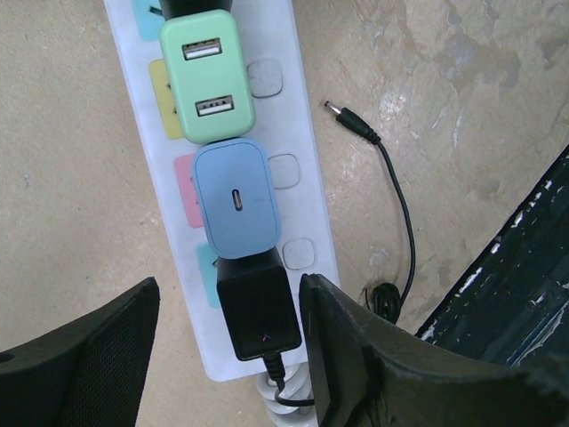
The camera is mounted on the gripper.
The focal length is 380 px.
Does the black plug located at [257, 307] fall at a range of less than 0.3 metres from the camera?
Yes.
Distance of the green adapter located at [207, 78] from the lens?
0.124 metres.
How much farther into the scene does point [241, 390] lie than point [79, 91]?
0.052 metres.
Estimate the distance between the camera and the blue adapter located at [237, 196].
0.138 metres.
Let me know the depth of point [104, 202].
0.197 metres.
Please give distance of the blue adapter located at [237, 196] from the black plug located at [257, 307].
0.041 metres.
